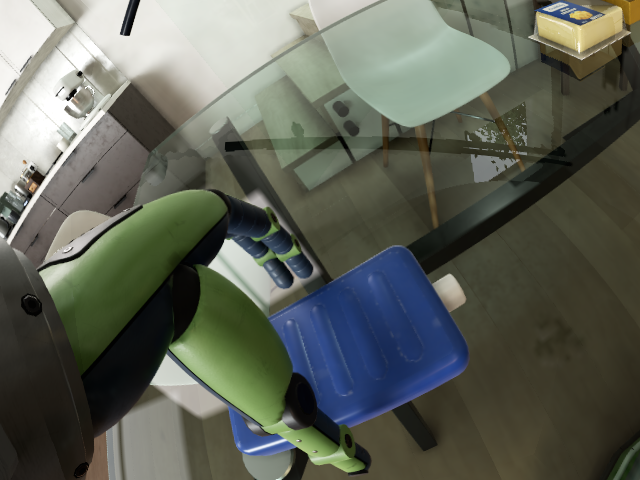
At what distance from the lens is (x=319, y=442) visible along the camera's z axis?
106mm

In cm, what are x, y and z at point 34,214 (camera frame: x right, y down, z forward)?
(-194.5, -17.4, 153.6)

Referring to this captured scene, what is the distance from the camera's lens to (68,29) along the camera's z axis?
1286 mm

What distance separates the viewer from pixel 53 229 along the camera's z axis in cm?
166.9

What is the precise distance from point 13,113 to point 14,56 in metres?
0.653

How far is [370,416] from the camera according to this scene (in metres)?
0.164

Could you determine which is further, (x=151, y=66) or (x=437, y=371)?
(x=151, y=66)

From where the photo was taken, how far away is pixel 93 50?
4.855 feet

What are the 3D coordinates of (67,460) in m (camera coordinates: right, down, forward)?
(-0.041, 0.035, 0.030)

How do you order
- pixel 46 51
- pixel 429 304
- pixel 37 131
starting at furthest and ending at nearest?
1. pixel 37 131
2. pixel 46 51
3. pixel 429 304

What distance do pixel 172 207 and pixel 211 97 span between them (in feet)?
7.645

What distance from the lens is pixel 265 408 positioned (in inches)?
3.45

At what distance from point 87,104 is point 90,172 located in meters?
0.423

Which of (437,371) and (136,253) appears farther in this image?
(437,371)

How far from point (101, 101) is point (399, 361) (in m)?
2.138

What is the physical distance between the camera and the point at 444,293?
0.572ft

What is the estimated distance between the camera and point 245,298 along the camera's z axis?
87mm

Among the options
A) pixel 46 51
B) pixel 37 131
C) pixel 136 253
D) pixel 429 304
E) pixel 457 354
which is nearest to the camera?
pixel 136 253

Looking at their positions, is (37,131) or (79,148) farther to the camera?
(37,131)

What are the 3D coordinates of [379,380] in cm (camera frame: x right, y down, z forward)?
(3.2, 7.6, 15.8)

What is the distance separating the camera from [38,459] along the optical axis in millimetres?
23

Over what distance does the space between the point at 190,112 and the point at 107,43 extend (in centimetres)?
83.3

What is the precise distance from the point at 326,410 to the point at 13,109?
9.381 ft
